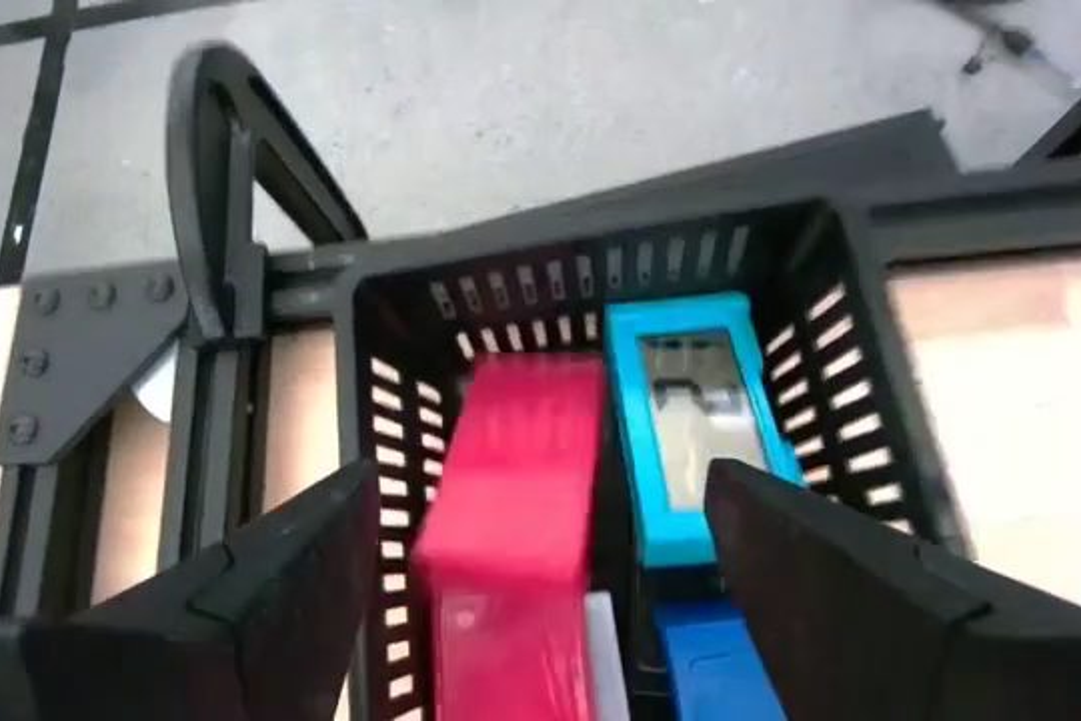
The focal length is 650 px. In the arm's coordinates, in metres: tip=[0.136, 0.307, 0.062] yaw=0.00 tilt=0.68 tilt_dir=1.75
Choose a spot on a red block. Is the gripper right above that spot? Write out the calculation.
Red block: pixel (515, 509)
Where the gripper would land: (547, 500)
Gap right in the image ≈ -0.007 m
Gap up in the image ≈ -0.002 m
Image right, in the arm's axes = (cos(yaw), sin(yaw)) = (cos(0.00), sin(0.00)) = (1.000, 0.000)
Image up, in the arm's axes = (-sin(yaw), cos(yaw)) = (0.000, 1.000)
Move = gap right × image right + gap up × image up = -0.007 × (1.000, 0.000) + (-0.002) × (0.000, 1.000) = (-0.007, -0.002) m
Goal = tip + move = (0.136, 0.307) + (-0.007, -0.002) = (0.129, 0.305) m
Length of the move = √((-0.007)² + (-0.002)²) = 0.007 m
Lined up (within 0.02 m)? 0.007 < 0.02, so yes
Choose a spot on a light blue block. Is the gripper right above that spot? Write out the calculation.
Light blue block: pixel (685, 409)
Where the gripper would land: (547, 500)
Gap right in the image ≈ 0.031 m
Gap up in the image ≈ 0.020 m
Image right, in the arm's axes = (cos(yaw), sin(yaw)) = (cos(0.00), sin(0.00)) = (1.000, 0.000)
Image up, in the arm's axes = (-sin(yaw), cos(yaw)) = (0.000, 1.000)
Move = gap right × image right + gap up × image up = 0.031 × (1.000, 0.000) + 0.020 × (0.000, 1.000) = (0.031, 0.020) m
Goal = tip + move = (0.136, 0.307) + (0.031, 0.020) = (0.167, 0.327) m
Length of the move = √(0.031² + 0.020²) = 0.037 m
Lined up (within 0.02 m)? 0.037 ≥ 0.02, so no
